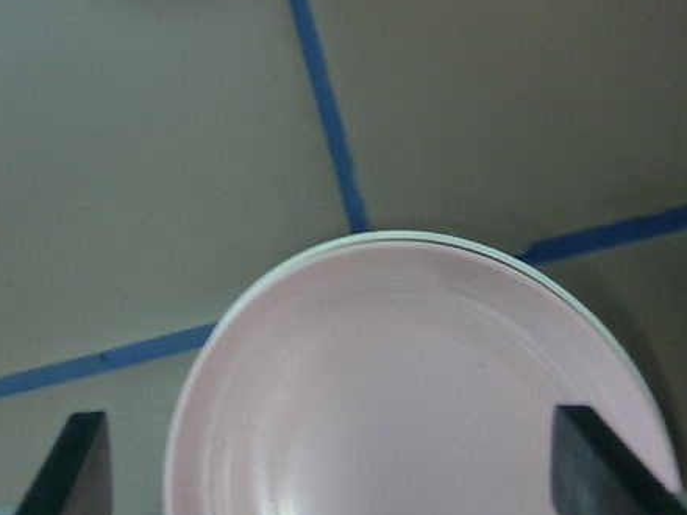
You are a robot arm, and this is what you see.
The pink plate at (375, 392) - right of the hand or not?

Yep.

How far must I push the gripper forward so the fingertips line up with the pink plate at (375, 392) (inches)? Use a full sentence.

Looking down the gripper's axis, the fingertips are behind the pink plate at (375, 392) by 6.2 in.

